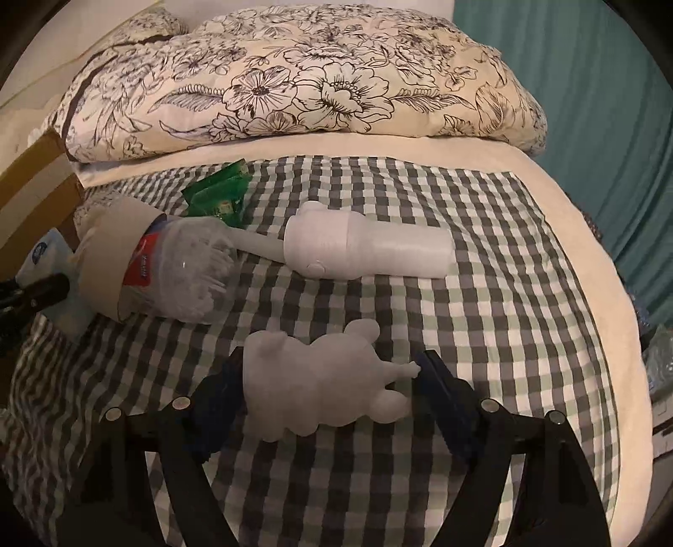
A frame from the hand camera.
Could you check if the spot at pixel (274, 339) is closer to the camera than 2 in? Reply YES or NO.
NO
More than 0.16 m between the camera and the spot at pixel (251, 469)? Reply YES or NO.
NO
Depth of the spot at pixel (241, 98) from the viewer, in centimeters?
26.9 cm
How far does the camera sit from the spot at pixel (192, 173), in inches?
10.3 in
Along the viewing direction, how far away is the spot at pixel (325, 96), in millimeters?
279 mm
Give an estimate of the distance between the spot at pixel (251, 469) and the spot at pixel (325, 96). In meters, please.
0.381 m
